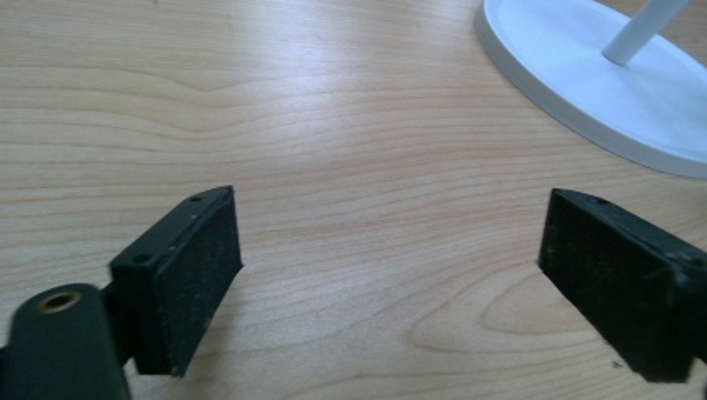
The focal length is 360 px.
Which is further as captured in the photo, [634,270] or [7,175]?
[7,175]

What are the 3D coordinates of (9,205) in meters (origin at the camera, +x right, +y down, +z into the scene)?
(-0.103, 0.002, 0.107)

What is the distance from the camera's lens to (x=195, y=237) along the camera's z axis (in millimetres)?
71

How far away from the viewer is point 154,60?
0.158 m

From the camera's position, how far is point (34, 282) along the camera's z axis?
3.82 inches

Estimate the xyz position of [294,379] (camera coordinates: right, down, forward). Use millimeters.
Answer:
(-16, 49, 99)

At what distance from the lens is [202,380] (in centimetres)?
9.3

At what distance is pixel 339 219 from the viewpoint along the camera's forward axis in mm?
133

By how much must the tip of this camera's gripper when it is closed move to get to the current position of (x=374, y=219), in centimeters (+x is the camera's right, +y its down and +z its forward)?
(-0.2, 0.5, 2.6)

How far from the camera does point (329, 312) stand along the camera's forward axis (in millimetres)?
112

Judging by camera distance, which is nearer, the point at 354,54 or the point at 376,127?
the point at 376,127

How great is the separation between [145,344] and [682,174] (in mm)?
273

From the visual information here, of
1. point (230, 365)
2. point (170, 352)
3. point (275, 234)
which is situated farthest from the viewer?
point (275, 234)

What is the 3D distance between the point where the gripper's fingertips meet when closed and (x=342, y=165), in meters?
0.043

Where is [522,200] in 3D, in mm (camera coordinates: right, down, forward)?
(77, 0, 164)

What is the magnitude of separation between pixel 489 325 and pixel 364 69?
0.457 feet

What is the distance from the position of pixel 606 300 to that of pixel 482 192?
0.285ft

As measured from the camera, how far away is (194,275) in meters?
0.071

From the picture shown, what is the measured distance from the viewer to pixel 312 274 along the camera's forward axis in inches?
4.65

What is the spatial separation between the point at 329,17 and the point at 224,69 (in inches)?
3.29

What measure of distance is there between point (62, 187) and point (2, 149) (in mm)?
25

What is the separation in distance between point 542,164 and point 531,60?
82 millimetres

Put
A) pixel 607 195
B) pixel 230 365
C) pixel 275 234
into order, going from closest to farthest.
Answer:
pixel 230 365
pixel 275 234
pixel 607 195

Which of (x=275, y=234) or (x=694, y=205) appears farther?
(x=694, y=205)

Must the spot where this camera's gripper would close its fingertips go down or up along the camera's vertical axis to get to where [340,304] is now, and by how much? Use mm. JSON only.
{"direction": "down", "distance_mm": 31}

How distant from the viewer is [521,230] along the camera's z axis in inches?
6.01

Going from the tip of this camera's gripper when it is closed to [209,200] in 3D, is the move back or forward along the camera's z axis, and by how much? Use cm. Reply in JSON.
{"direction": "back", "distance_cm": 2.9}
